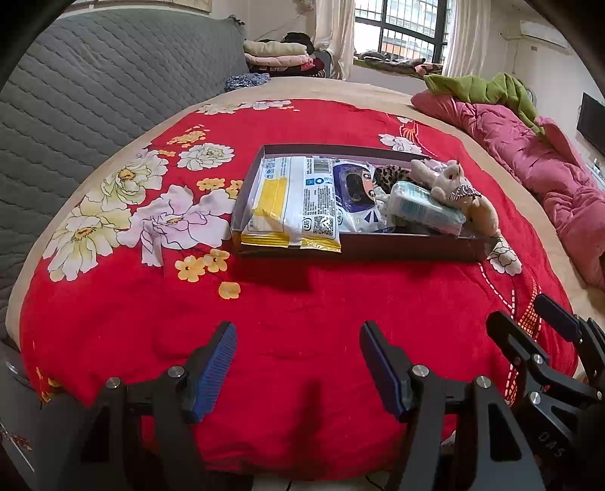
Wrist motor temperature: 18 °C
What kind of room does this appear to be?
It appears to be a bedroom.
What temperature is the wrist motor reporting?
The wrist motor is reporting 18 °C.
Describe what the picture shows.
Black robot grippers are in front of a bed with a red floral cover, on which a shallow dark box holds packets and a small plush toy.
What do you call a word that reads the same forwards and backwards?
A palindrome
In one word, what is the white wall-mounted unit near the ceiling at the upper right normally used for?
Cooling
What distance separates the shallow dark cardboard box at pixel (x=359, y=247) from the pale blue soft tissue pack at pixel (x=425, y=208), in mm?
75 millimetres
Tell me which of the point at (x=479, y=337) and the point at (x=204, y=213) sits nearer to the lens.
the point at (x=479, y=337)
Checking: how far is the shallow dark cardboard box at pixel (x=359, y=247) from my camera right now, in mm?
209 millimetres
